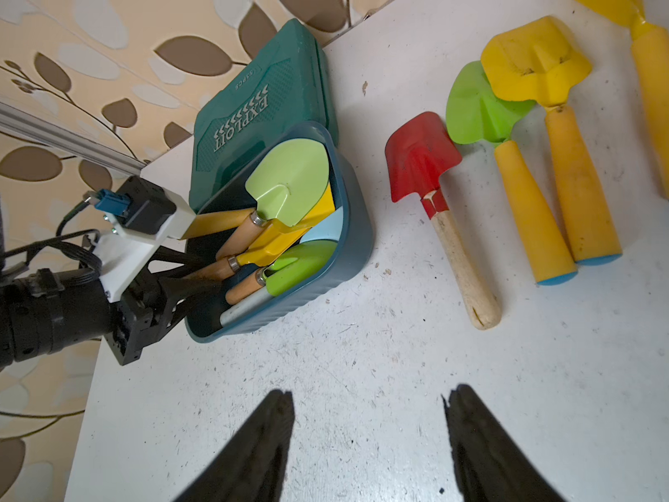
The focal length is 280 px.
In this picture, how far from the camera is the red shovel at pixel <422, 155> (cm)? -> 24.4 cm.
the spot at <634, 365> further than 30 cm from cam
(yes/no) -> No.
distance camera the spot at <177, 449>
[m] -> 0.414 m.
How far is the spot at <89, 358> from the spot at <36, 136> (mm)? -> 462 mm.
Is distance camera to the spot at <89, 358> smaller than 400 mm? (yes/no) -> No.
